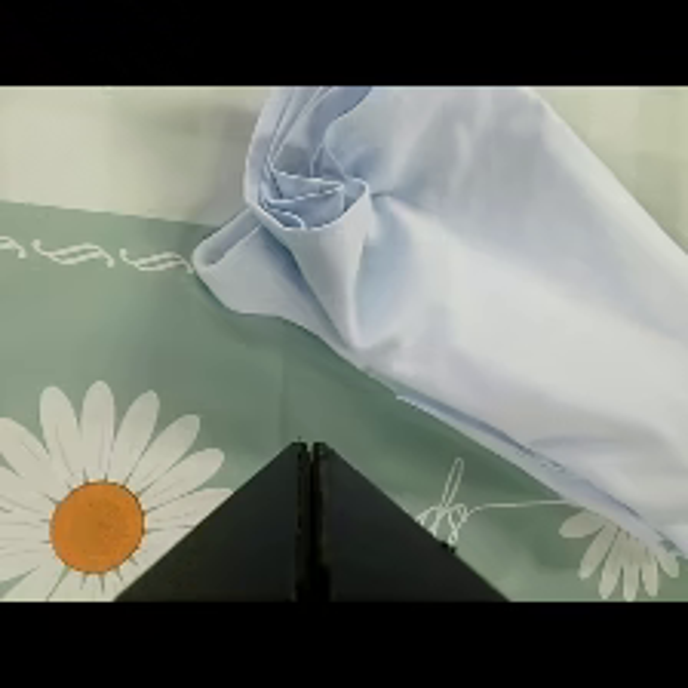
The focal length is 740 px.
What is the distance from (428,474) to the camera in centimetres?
38.3

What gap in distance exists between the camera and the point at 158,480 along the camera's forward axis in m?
0.321

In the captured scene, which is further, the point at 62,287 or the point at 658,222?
the point at 658,222

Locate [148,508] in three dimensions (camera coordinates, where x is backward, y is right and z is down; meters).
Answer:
(-0.318, -0.074, 0.066)

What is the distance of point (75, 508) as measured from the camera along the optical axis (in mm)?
305

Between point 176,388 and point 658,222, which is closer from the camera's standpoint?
point 176,388

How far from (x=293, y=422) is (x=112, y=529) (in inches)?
3.72

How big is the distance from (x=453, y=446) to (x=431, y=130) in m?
0.163

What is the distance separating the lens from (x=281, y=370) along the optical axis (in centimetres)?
34.9

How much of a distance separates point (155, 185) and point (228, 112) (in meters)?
0.051

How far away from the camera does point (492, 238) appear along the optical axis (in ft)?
1.279

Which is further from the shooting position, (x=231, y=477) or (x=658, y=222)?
(x=658, y=222)

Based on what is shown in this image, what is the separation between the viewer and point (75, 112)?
1.017ft

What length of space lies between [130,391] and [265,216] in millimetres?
98

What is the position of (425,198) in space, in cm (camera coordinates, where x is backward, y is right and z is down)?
(-37.6, 5.3, -8.1)

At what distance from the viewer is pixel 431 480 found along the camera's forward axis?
38.3 cm

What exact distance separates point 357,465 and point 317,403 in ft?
0.123

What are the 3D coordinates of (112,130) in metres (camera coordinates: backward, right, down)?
(-0.317, -0.090, -0.097)

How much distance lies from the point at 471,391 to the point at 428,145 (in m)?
0.126

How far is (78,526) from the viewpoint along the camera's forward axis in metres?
0.305

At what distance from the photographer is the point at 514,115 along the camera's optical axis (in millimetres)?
378
